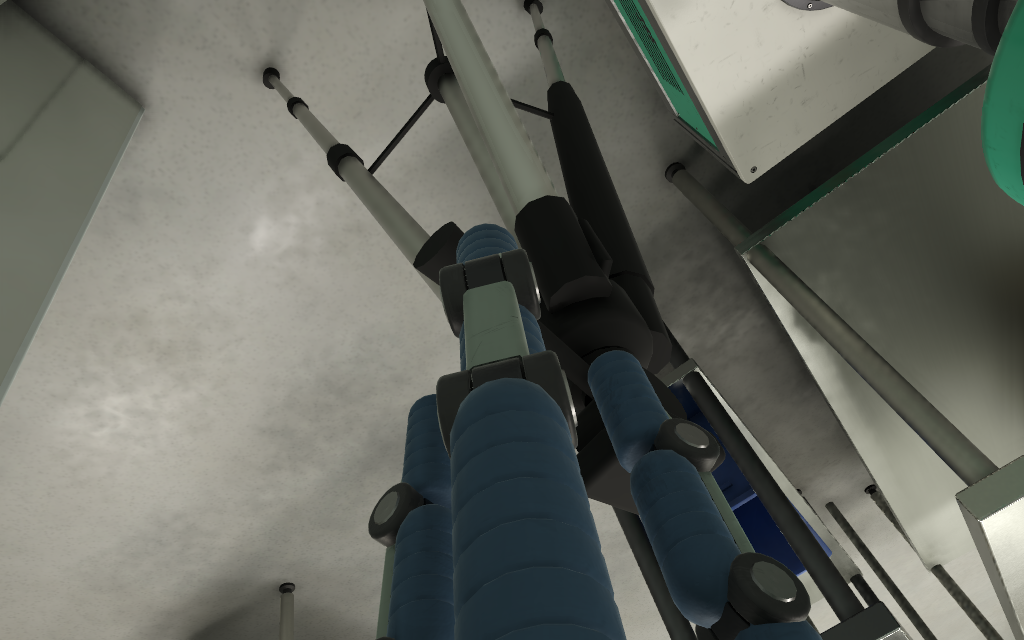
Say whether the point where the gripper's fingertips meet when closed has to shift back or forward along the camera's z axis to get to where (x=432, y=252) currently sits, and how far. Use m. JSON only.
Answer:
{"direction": "forward", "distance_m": 0.038}

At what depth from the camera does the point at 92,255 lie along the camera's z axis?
119.6cm

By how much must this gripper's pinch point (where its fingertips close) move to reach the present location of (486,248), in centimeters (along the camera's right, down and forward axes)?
(-0.7, -3.1, -2.4)

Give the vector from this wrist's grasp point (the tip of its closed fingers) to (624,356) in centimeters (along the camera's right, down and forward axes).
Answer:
(3.0, -0.4, 1.1)

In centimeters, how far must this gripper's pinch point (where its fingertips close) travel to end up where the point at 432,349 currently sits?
136.3

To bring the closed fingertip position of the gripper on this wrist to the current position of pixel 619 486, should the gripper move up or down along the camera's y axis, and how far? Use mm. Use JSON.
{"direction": "down", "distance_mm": 43}

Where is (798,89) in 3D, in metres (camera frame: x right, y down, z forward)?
(0.423, -0.340, 0.981)

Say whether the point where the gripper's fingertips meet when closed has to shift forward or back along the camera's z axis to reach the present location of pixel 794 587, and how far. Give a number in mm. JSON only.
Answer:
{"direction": "back", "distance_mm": 55}

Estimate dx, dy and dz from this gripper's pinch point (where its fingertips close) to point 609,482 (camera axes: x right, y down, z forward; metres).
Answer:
(0.032, 0.041, 0.051)

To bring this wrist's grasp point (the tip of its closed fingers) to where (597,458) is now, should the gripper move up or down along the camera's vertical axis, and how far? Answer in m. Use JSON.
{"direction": "down", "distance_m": 0.032}

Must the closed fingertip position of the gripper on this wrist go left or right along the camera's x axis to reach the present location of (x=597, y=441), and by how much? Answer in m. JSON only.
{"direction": "right", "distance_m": 0.028}

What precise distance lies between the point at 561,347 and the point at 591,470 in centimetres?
4.4

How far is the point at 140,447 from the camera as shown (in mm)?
1486

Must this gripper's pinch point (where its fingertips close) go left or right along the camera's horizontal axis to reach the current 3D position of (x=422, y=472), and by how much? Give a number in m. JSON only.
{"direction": "left", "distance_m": 0.023}

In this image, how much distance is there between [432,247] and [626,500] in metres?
0.112

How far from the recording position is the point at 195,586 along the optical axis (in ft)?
5.983

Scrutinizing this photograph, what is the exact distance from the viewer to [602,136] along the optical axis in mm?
1306

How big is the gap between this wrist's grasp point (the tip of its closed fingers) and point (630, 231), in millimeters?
231

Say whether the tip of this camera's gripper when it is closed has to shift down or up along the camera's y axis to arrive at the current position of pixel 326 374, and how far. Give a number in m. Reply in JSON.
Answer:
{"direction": "down", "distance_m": 0.108}
